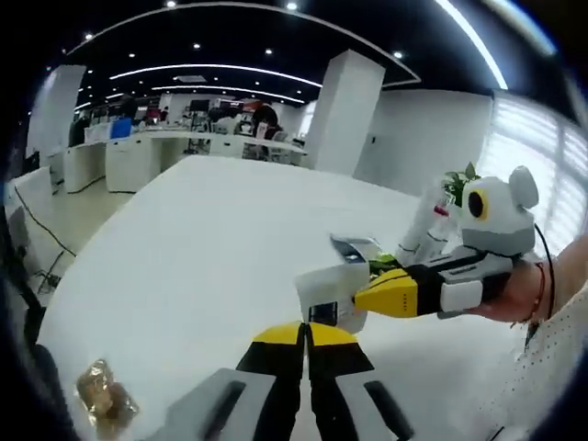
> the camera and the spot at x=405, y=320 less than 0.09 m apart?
No.
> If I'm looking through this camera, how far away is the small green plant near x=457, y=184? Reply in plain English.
About 0.780 m from the camera.
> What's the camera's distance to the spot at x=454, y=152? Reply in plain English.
1.755 m, roughly.
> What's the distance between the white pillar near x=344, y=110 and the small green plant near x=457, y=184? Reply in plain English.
That's roughly 2.049 m.
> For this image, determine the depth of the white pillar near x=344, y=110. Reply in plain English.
Looks like 2.249 m.
